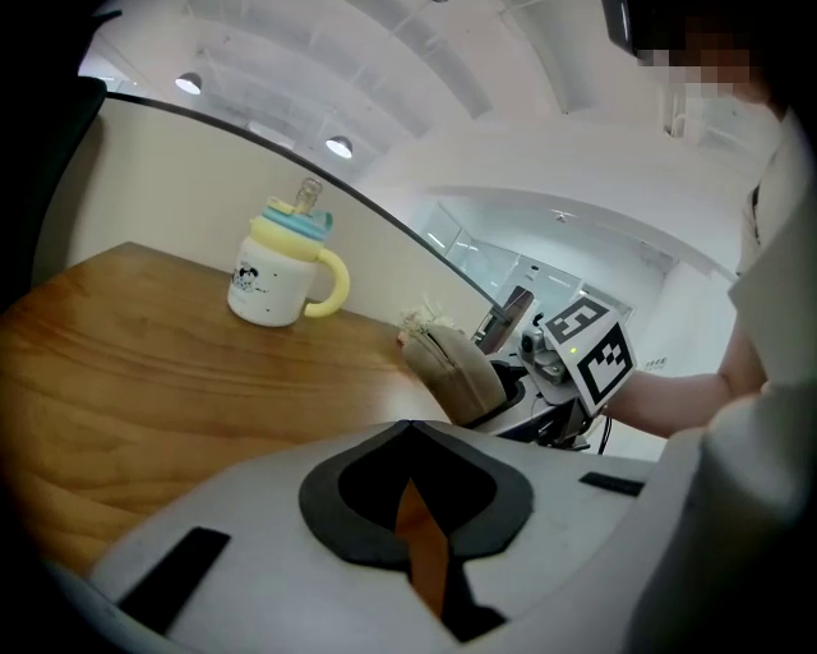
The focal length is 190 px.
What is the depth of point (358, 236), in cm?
43.0
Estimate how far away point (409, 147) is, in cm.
306.7
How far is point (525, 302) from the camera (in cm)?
139.3
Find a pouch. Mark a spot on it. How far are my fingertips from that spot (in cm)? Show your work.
Where the fingertips would meet: at (423, 415), depth ≈ 11.0 cm
Pouch: at (453, 369), depth ≈ 14.3 cm
Forward = object depth - fingertip depth = 14.3 - 11.0 = 3.3 cm
Right of the fingertips ≈ 2.5 cm
Down from the fingertips ≈ -2.0 cm
Total distance = √(forward² + right² + down²) = √(3.3² + 2.5² + (-2.0)²) = 4.6 cm
